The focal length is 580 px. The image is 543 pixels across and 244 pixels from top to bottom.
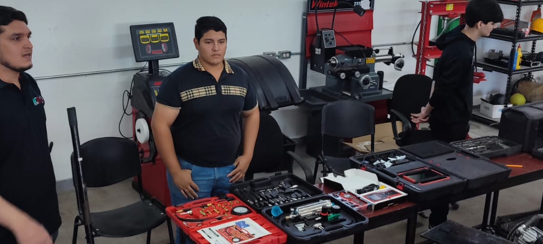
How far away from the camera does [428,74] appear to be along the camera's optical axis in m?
5.93

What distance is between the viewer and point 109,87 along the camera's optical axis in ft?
13.6

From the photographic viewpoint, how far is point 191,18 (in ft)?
14.2

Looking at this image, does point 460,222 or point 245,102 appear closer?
point 245,102

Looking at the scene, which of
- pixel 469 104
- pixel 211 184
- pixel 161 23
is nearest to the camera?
pixel 211 184

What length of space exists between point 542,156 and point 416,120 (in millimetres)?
759

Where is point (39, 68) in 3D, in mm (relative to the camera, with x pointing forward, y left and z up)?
(3832, 1560, 363)

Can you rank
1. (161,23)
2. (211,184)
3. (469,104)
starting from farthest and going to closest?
(161,23) > (469,104) > (211,184)

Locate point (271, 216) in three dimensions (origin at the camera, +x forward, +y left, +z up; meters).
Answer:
(2.26, 0.00, -0.37)

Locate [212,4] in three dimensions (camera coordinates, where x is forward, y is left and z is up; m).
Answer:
(4.39, 0.45, 0.90)

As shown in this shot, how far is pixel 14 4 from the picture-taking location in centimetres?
364

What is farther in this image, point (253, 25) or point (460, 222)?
point (253, 25)

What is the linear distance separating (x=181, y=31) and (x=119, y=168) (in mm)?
1583

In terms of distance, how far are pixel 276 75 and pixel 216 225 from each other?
2.03 metres

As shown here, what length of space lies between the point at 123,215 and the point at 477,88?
4.70 meters

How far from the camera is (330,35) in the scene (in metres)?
4.72

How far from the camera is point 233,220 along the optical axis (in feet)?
7.29

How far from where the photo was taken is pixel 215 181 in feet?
8.77

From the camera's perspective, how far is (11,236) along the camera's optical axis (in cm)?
192

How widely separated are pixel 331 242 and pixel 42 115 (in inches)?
80.3

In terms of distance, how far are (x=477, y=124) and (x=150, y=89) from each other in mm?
3756

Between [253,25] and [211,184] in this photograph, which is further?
[253,25]

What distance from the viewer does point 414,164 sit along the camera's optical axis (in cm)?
281
